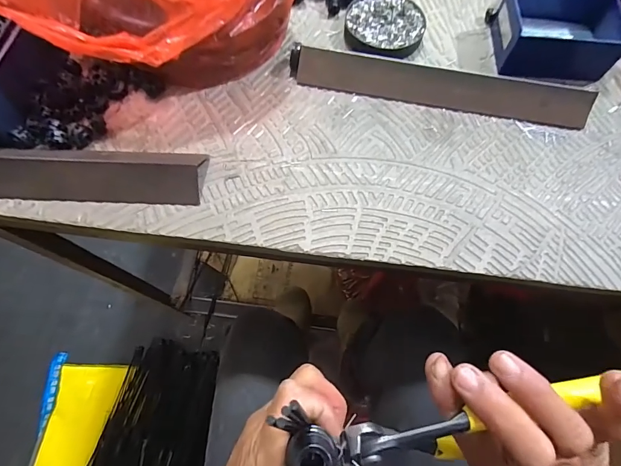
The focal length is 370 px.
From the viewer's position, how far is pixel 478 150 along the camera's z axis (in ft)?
1.13

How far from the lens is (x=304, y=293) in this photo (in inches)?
35.88

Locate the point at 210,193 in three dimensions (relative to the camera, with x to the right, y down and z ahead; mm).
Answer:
(-87, -35, 325)

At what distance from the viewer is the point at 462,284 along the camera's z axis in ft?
3.46

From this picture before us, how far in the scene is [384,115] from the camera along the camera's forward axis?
36.1 centimetres

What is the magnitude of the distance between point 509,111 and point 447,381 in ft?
0.96

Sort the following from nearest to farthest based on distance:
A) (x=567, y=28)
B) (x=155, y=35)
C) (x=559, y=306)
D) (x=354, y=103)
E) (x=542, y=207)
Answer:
(x=155, y=35)
(x=542, y=207)
(x=354, y=103)
(x=567, y=28)
(x=559, y=306)

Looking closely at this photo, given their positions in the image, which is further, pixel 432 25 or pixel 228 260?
pixel 228 260

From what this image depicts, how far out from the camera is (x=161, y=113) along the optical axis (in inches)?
14.19

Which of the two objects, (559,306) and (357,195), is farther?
(559,306)

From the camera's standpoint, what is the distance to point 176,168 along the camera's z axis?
0.31 meters

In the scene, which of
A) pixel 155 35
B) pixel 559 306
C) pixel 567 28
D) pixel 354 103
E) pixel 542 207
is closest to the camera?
pixel 155 35

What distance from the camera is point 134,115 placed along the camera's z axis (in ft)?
1.18

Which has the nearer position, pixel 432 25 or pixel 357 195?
pixel 357 195

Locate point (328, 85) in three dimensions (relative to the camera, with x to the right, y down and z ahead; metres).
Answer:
(0.018, -0.150, 0.375)

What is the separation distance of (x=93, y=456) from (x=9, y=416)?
275mm

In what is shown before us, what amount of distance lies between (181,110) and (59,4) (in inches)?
4.49

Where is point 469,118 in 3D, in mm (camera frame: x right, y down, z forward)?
(158, -114, 360)

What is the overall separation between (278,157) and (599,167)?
0.999 feet

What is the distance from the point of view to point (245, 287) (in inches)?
39.53

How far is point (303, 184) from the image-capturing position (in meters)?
0.33

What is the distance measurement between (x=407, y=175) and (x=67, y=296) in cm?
114.8

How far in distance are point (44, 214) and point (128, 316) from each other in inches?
34.91
